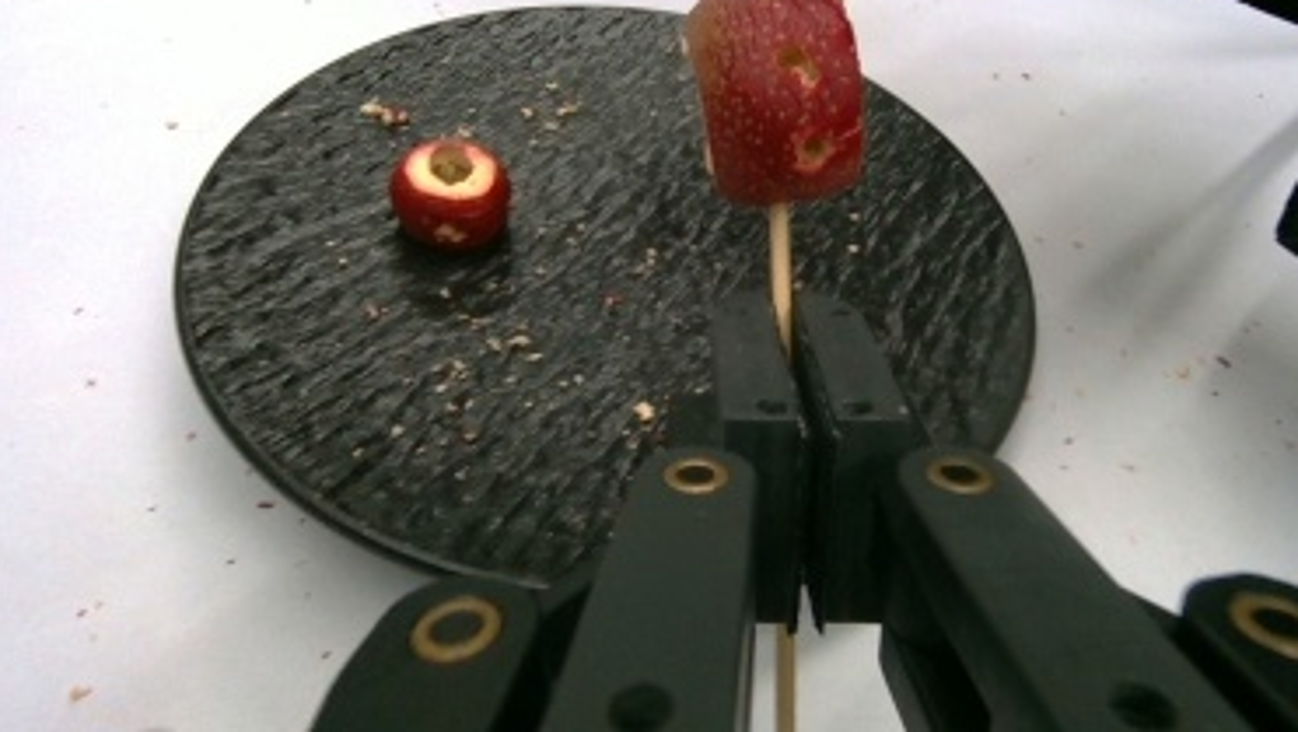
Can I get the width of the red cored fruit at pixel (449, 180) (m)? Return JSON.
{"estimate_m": 0.028}
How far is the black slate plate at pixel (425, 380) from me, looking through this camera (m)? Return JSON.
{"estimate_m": 0.164}
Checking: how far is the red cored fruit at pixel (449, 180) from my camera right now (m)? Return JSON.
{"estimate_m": 0.195}
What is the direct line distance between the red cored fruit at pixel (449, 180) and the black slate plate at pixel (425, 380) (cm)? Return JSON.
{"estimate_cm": 5.7}
